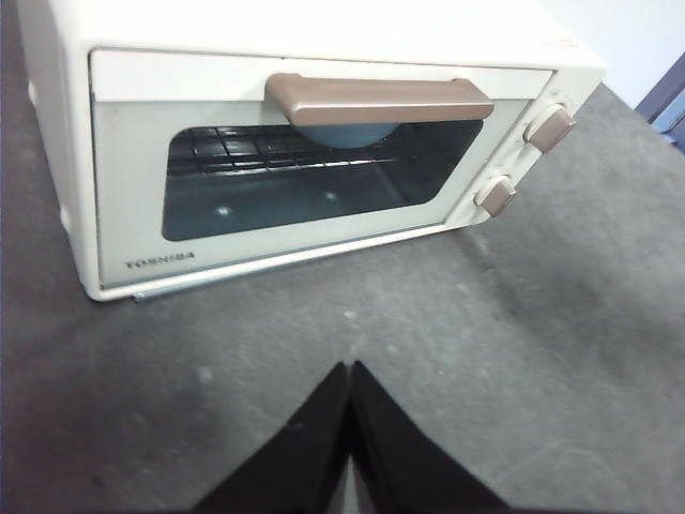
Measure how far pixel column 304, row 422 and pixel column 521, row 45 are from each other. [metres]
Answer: 0.310
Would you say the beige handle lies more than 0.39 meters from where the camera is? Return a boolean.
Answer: False
